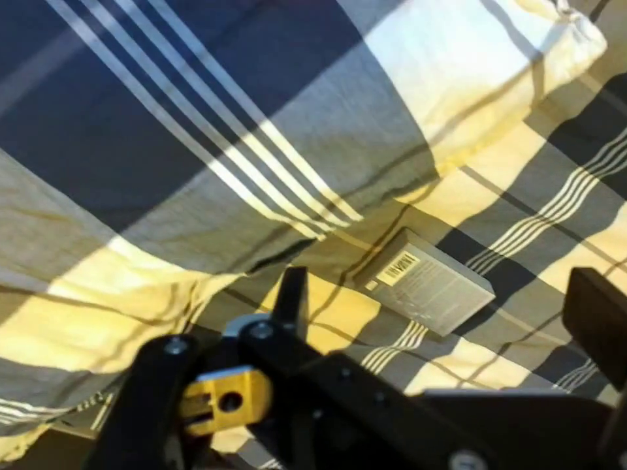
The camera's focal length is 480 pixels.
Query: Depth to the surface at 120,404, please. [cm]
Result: 9.3cm.
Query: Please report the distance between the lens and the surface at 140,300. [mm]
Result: 299mm.
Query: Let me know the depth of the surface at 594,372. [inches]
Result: 31.2in.
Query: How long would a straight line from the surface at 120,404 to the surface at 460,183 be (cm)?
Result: 52.8cm.
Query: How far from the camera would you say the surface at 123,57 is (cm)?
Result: 21.6cm.
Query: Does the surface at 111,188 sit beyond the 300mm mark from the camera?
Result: No.
